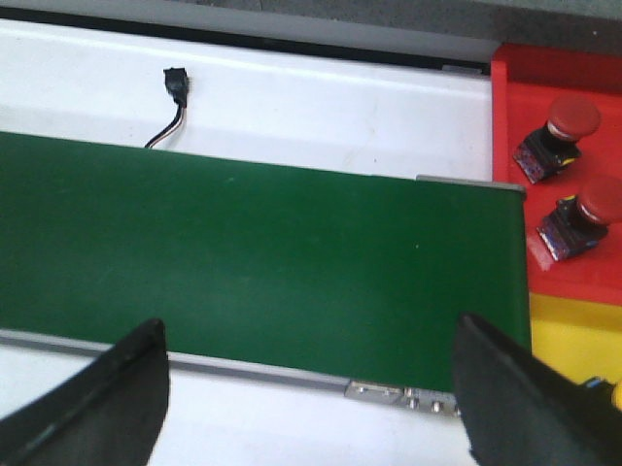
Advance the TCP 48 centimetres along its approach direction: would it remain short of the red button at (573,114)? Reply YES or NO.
NO
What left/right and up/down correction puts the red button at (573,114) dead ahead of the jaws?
Move 19.3 centimetres to the right and 2.0 centimetres up to align with the red button at (573,114).
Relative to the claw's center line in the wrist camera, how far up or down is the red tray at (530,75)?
Approximately 4.0 centimetres up.
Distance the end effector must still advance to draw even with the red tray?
38.4 centimetres ahead.
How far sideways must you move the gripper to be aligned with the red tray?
20.6 centimetres to the right, more or less.
